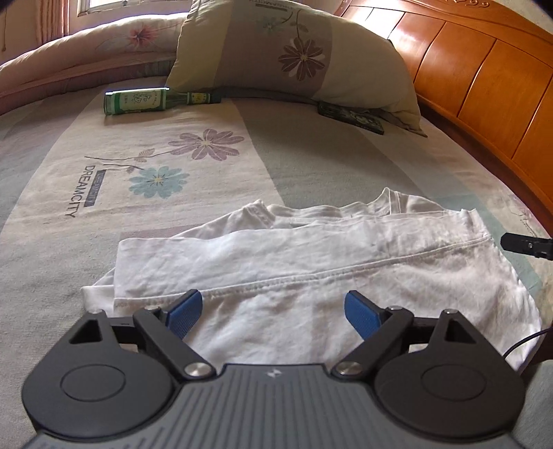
Q1. Find the distance between the green bottle at x=152, y=100 and the camera.
Options: 0.41 meters | 0.61 meters | 0.28 meters
A1. 0.41 meters

Q2. Let me know the depth of the white shirt at x=304, y=273.
Options: 0.20 meters | 0.29 meters
A2. 0.20 meters

Q3. How far is the surface at x=324, y=45 from me, looking through this camera?
Options: 0.70 meters | 0.47 meters | 1.50 meters | 1.02 meters
A3. 0.47 meters

Q4. From where this photo was taken, how far away is the bed at x=311, y=166?
Options: 0.35 meters | 0.12 meters | 0.21 meters | 0.60 meters
A4. 0.35 meters

Q5. What's the z-distance of the pillow at x=294, y=59 from the camera?
Options: 1.55 meters | 1.04 meters | 0.47 meters | 0.70 meters
A5. 0.47 meters

Q6. Length of the straight line joining the surface at x=355, y=96 and the bed at x=311, y=166?
Options: 0.34 meters | 0.19 meters
A6. 0.34 meters

Q7. what depth is the surface at x=59, y=156 at
Options: 0.41 meters | 0.29 meters | 0.60 meters
A7. 0.29 meters

Q8. In this picture, how far from the camera is the surface at x=355, y=96?
Options: 0.25 meters | 1.19 meters | 0.55 meters
A8. 0.55 meters

